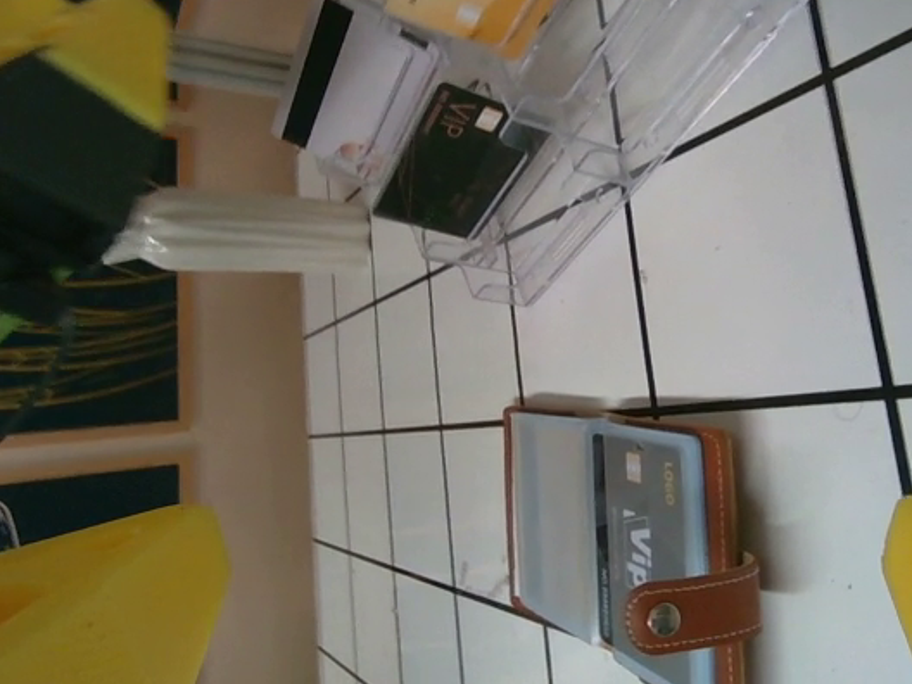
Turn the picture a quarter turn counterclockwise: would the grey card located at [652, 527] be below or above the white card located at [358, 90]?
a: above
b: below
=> a
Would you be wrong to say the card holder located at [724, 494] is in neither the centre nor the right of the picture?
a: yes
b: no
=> a
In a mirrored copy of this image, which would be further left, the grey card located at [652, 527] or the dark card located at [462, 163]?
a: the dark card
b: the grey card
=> b
